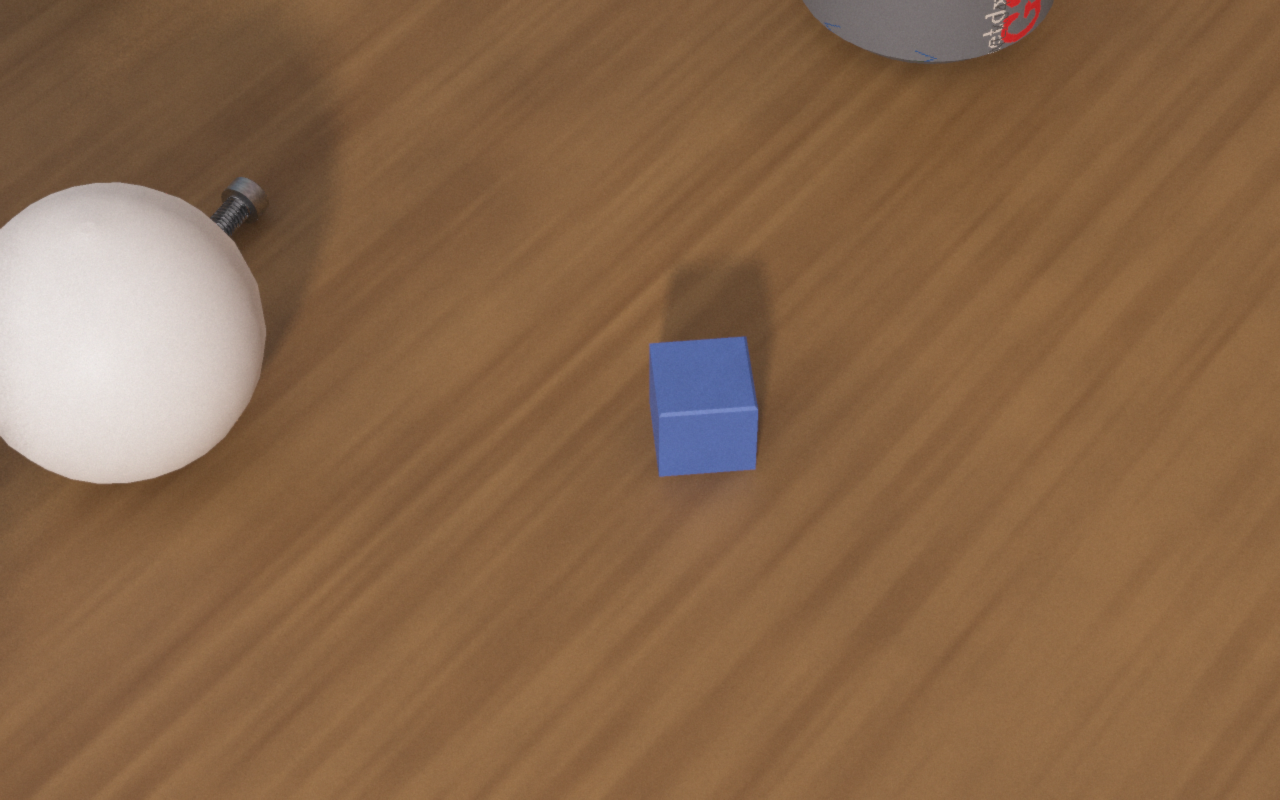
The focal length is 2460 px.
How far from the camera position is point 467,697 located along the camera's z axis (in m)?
0.45

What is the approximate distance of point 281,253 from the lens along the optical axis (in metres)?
0.52

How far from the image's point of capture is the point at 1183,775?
43.4 cm

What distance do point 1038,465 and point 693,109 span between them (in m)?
0.12

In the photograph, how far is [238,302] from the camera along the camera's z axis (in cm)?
45.5

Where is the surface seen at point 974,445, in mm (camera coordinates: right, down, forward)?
(66, 9, 484)

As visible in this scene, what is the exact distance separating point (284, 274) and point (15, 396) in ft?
0.28

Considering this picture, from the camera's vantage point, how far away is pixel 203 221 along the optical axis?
459 mm

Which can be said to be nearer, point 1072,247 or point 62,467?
point 62,467

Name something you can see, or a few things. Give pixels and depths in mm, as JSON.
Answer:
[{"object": "ball", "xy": [123, 333], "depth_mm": 439}]

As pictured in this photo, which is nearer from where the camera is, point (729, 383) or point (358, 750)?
point (358, 750)

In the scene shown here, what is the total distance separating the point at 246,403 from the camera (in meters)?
0.47

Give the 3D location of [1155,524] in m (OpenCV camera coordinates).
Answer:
(0.098, 0.024, 0.471)

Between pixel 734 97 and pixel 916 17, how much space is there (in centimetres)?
4.4

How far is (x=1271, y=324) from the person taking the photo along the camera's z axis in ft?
1.65

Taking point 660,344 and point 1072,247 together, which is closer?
point 660,344

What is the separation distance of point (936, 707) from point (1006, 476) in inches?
2.22

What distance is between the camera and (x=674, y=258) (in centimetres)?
51.7
